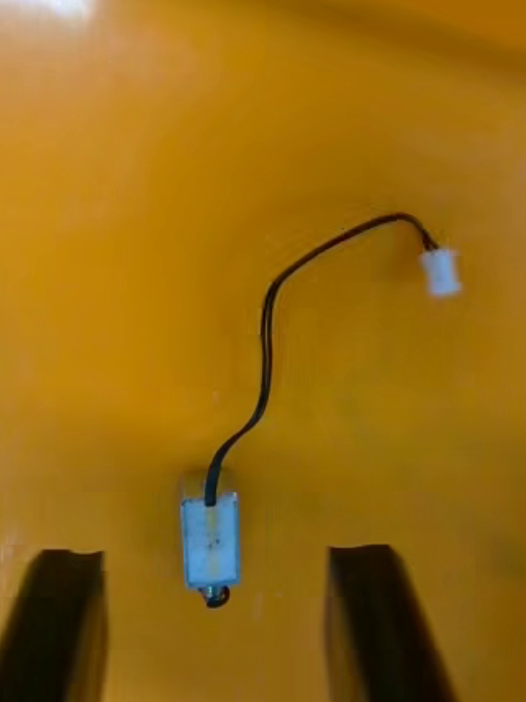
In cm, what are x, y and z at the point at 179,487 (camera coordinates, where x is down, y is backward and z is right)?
(2.8, -13.7, -1.7)

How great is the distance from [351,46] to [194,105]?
2.9cm

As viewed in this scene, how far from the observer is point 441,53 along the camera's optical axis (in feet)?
0.35

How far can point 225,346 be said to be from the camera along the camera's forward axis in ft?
0.41

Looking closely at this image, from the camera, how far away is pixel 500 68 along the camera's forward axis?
0.11m

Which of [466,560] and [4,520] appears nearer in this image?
[4,520]

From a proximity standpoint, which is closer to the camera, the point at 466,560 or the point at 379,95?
the point at 379,95

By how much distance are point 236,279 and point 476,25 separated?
6.1 cm

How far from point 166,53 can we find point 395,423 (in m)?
0.09

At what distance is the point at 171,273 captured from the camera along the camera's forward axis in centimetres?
11.8

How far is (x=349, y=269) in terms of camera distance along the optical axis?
12.2cm

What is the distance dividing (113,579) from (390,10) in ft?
0.41

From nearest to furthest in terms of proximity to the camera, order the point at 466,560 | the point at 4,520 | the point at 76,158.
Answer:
the point at 76,158, the point at 4,520, the point at 466,560

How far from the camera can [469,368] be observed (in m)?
0.13

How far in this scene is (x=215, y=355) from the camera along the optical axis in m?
0.13

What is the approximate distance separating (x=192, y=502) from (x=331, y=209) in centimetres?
6.2

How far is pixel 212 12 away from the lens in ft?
0.33

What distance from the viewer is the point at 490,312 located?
13.0 centimetres

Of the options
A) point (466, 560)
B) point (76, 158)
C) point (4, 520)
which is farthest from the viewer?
point (466, 560)

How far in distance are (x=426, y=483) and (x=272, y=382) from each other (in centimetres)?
4.2

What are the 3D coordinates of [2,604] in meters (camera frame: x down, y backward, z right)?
(0.054, -0.143, -0.056)

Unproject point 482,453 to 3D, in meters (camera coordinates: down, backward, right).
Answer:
(0.021, -0.143, 0.046)

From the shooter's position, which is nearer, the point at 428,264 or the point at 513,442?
the point at 428,264
